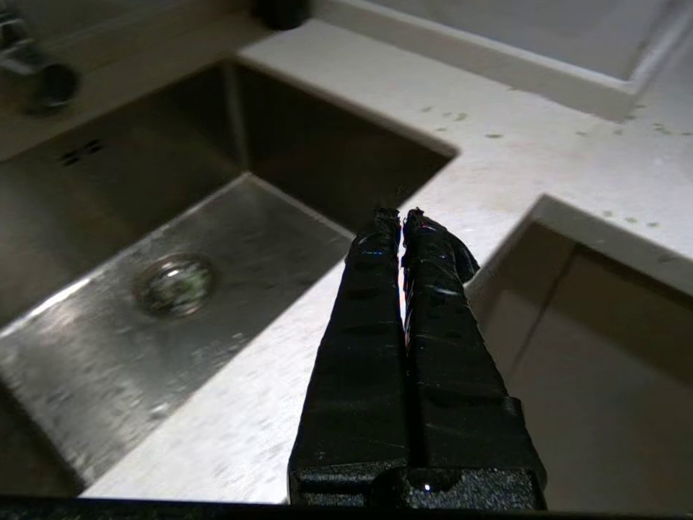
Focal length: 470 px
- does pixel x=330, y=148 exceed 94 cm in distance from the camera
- No.
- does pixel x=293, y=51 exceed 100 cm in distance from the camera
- No.
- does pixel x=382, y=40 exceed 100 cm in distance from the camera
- No.
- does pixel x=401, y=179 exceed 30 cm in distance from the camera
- Yes.
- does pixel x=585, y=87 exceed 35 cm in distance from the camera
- Yes.
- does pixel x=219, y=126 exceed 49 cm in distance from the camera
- Yes.
